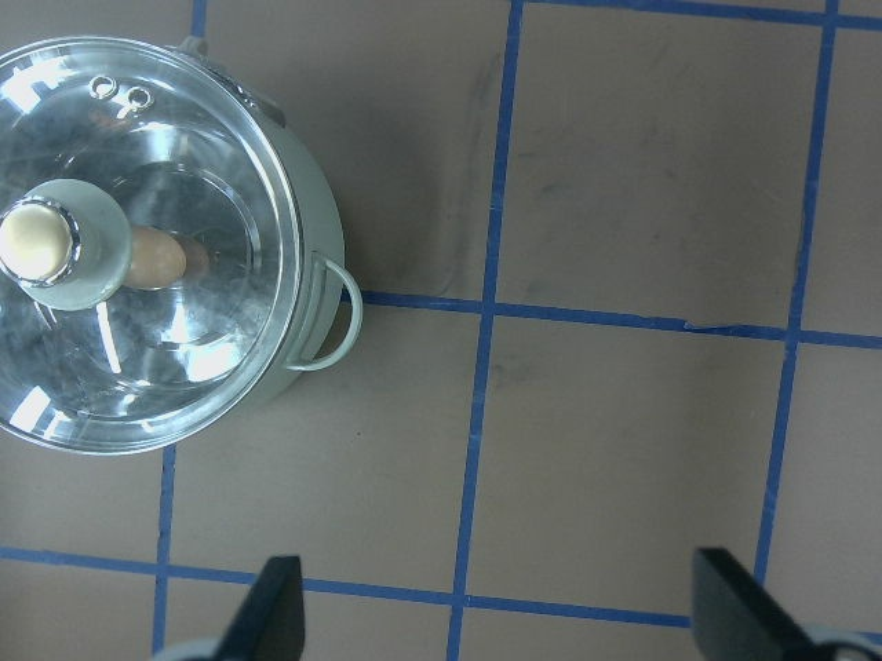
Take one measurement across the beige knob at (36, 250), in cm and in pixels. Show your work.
Real size ≈ 3.6 cm
Edge pixels: (36, 204), (36, 280)
Size in pixels = 280 − 204 = 76 px
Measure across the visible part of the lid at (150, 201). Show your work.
Real size ≈ 22.9 cm
Edge pixels: (150, 46), (150, 446)
Size in pixels = 446 − 46 = 400 px
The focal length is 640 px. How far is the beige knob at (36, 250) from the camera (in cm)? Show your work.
Depth = focal length × real size / size in pixels = 640 × 3.6 / 76 = 30.3 cm
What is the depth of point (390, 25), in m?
0.480
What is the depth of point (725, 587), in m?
0.128
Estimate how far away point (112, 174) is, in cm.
44.2
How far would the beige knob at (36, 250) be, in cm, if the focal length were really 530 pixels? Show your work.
Depth = focal length × real size / size in pixels = 530 × 3.6 / 76 = 25.1 cm
